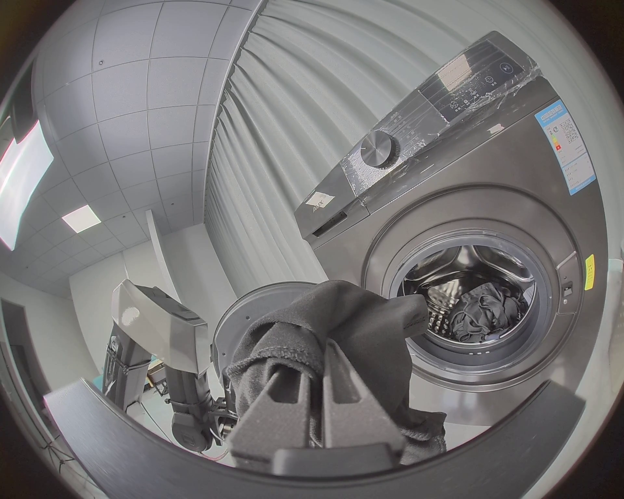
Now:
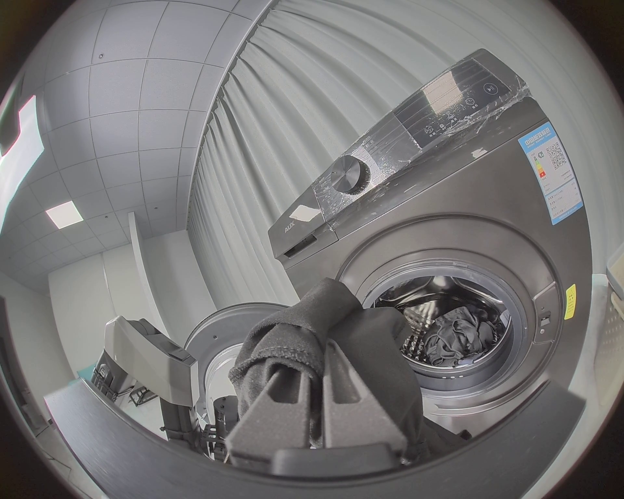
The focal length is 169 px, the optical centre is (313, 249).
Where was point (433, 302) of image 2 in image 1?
[457, 281]
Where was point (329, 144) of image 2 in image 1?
[345, 128]
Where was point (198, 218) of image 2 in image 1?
[215, 211]
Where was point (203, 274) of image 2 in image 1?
[223, 265]
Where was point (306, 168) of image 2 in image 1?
[323, 153]
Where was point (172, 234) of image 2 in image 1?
[190, 228]
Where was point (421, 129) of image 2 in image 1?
[446, 104]
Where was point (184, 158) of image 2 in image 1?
[197, 152]
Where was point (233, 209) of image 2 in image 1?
[250, 199]
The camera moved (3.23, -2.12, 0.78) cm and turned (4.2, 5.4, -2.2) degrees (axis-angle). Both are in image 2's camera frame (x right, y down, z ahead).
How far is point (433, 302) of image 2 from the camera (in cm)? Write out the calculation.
In image 1: (457, 281)
Lens distortion: too large to triangulate
Estimated depth ≈ 48.0 cm
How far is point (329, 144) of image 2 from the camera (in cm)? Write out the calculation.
In image 1: (345, 128)
Lens distortion: too large to triangulate
Estimated depth ≈ 83.3 cm
